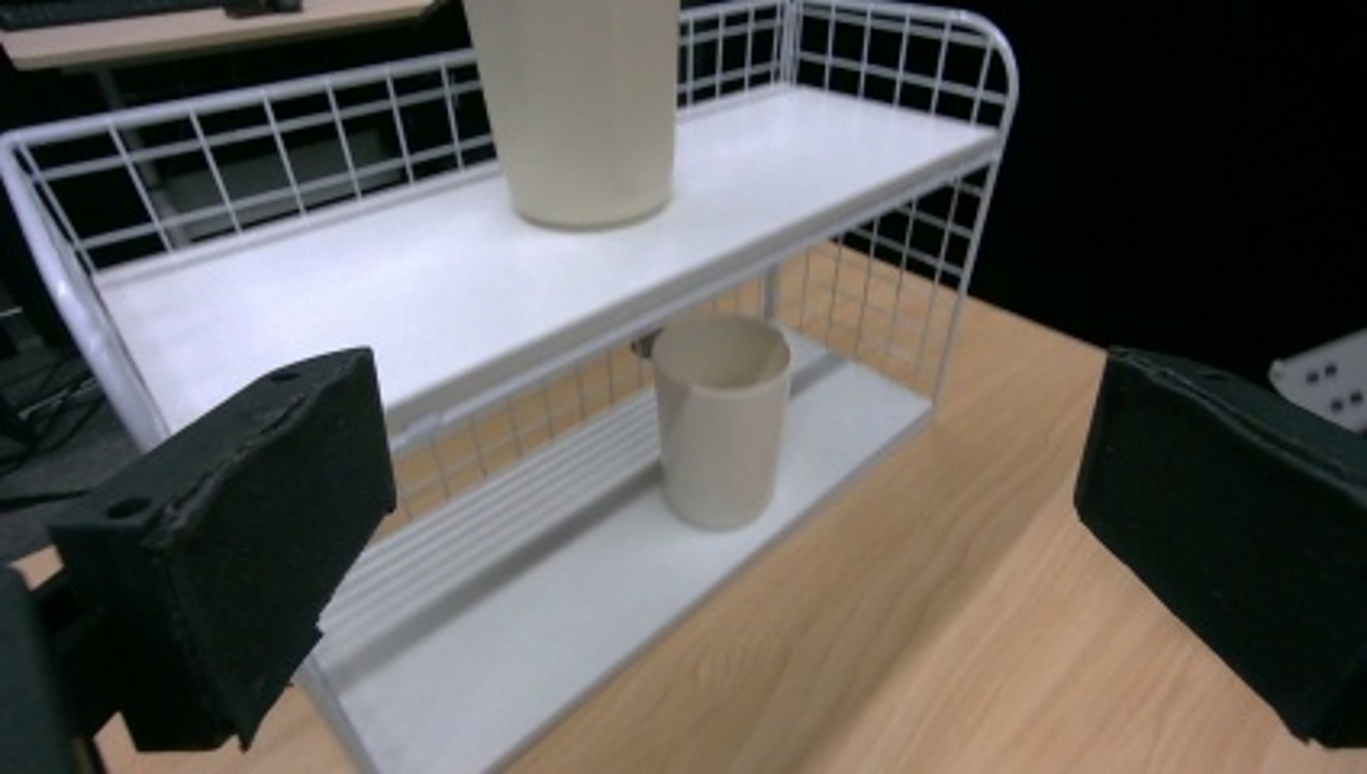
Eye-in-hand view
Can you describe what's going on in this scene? A white two-level rack with wire grid sides stands on a light wood-grain surface, with a plain off-white, cup-like container on each level. Two dark gripper fingers reach in from the left and right edges. The background is mostly dark, with part of another desk visible at the upper left.
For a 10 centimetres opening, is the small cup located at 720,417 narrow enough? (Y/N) Y
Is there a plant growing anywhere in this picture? No, there is no plant in view.
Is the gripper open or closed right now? It is open.
